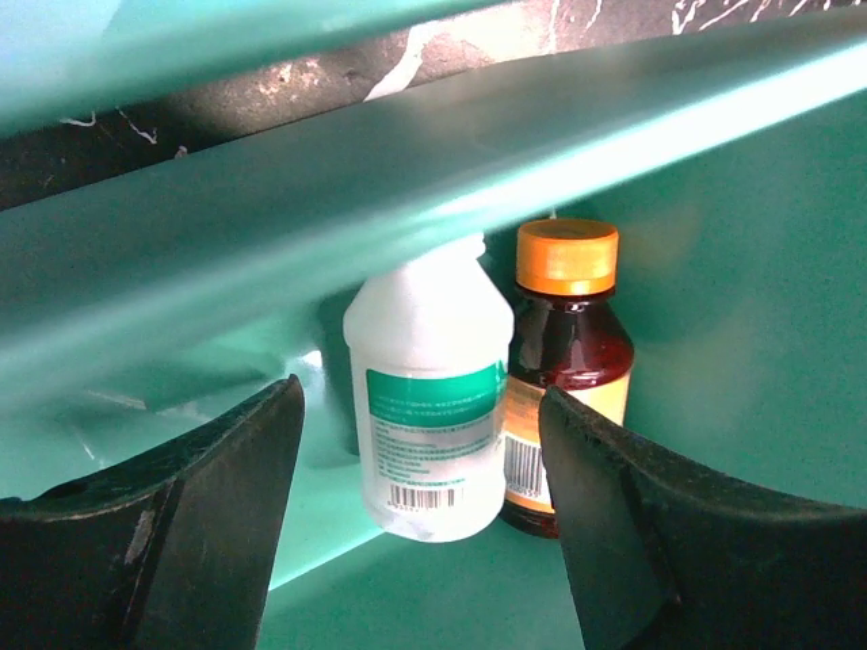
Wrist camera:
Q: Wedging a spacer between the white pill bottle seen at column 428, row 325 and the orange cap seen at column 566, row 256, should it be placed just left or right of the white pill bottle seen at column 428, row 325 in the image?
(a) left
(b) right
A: b
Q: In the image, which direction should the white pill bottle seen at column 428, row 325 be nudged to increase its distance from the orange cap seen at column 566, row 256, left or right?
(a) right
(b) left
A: b
